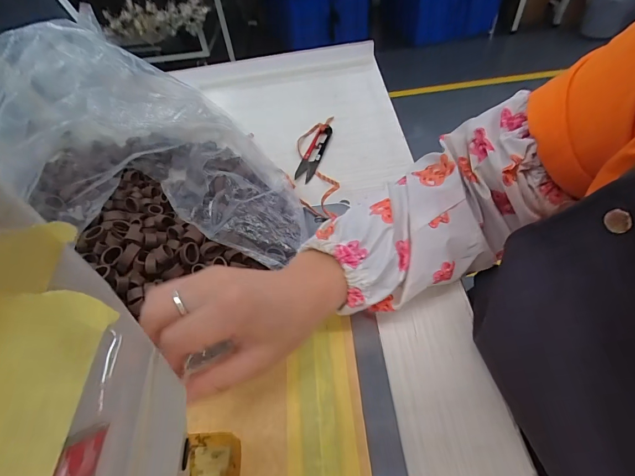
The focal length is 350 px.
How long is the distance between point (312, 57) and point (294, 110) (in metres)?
0.129

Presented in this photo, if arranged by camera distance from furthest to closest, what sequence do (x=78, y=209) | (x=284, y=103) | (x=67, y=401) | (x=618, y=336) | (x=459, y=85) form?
(x=459, y=85) → (x=284, y=103) → (x=78, y=209) → (x=618, y=336) → (x=67, y=401)

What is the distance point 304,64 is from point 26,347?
62.5 centimetres

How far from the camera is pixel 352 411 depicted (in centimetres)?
24.6

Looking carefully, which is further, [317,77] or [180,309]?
[317,77]

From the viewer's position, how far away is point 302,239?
32.7cm

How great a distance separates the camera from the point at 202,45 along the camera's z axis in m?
2.427

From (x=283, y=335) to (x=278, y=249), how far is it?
11.6 centimetres

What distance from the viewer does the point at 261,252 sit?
308 mm

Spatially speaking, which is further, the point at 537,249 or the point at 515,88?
the point at 515,88

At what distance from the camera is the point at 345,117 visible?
49.8cm

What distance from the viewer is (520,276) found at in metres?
0.225

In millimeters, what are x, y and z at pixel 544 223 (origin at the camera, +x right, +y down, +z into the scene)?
(132, -9, 206)

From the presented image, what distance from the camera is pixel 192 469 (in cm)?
22.5

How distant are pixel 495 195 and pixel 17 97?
1.381ft

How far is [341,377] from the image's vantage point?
0.852 feet

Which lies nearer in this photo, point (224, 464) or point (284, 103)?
point (224, 464)

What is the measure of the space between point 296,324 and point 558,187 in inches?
8.25

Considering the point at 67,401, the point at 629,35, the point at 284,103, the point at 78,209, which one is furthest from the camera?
the point at 284,103

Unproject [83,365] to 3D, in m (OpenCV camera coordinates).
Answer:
(-0.045, 0.024, 0.064)

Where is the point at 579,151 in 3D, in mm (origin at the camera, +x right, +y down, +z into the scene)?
(165, -55, 224)

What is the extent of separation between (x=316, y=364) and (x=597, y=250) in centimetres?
19.0

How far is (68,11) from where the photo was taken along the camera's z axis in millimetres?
472
